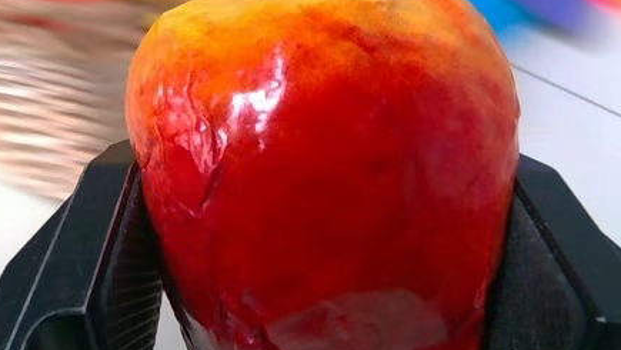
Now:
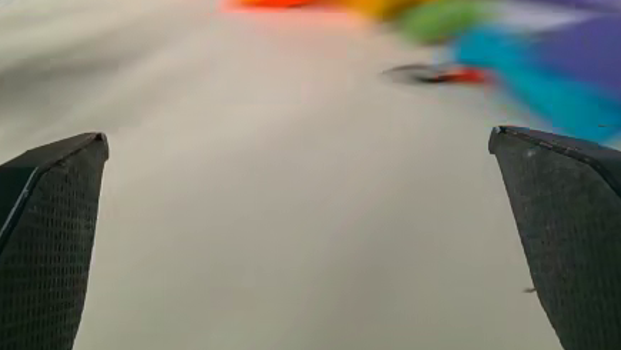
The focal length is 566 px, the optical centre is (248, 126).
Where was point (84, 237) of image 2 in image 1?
on the gripper
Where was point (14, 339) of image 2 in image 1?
on the gripper
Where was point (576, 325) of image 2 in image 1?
on the gripper
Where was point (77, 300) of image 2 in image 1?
on the gripper
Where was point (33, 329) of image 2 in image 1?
on the gripper
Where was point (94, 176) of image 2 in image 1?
on the gripper
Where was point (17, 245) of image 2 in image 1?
on the gripper
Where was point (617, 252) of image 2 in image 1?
on the gripper
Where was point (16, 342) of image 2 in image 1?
on the gripper
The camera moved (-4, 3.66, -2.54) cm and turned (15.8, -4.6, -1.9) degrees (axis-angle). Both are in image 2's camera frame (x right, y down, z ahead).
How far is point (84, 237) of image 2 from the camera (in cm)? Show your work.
In image 1: it moves with the camera, so can't triangulate
Depth by eye ≈ 9.0 cm
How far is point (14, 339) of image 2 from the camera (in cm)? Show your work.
In image 1: it moves with the camera, so can't triangulate
Depth by eye ≈ 6.4 cm
